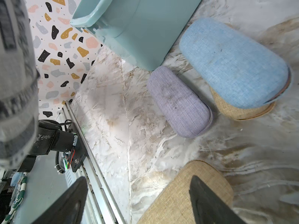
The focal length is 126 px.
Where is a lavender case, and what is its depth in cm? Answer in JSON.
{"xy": [179, 102], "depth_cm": 20.3}
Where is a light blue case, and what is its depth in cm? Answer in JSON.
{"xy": [234, 62], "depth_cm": 14.2}
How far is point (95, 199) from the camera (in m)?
0.301
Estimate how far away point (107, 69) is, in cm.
49.0
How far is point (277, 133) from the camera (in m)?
0.148
